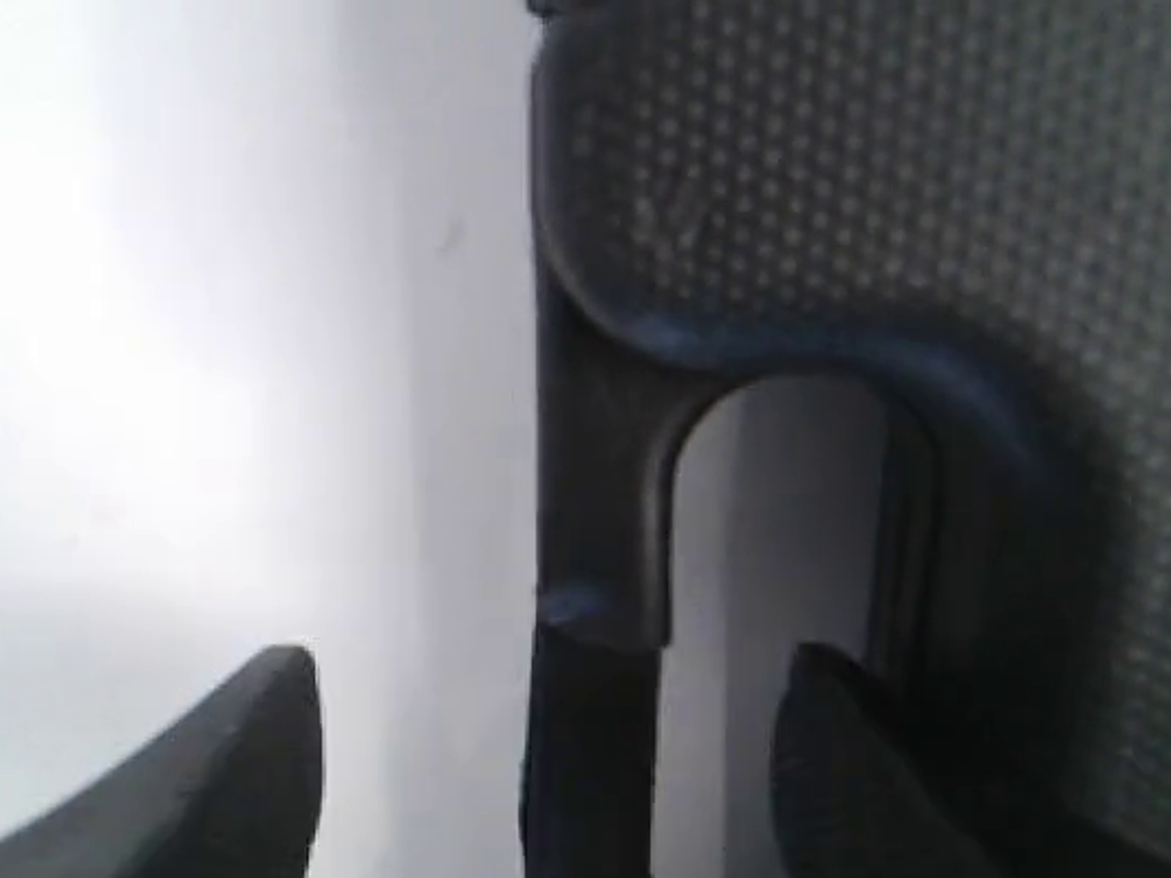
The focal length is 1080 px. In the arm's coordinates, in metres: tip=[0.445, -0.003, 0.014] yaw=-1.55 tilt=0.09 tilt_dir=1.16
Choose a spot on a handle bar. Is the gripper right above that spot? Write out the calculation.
Handle bar: at (594, 554)
Where the gripper would land: (560, 769)
Gap right in the image ≈ 0.004 m
Gap up in the image ≈ 0.027 m
Image right, in the arm's axes = (cos(yaw), sin(yaw)) = (cos(-1.55), sin(-1.55)) = (0.021, -1.000)
Image up, in the arm's axes = (-sin(yaw), cos(yaw)) = (1.000, 0.021)
Move = gap right × image right + gap up × image up = 0.004 × (0.021, -1.000) + 0.027 × (1.000, 0.021) = (0.027, -0.003) m
Target = tip + move = (0.445, -0.003) + (0.027, -0.003) = (0.472, -0.006) m
Length of the move = √(0.027² + (-0.003)²) = 0.027 m
Lined up (within 0.02 m)? 0.027 ≥ 0.02, so no
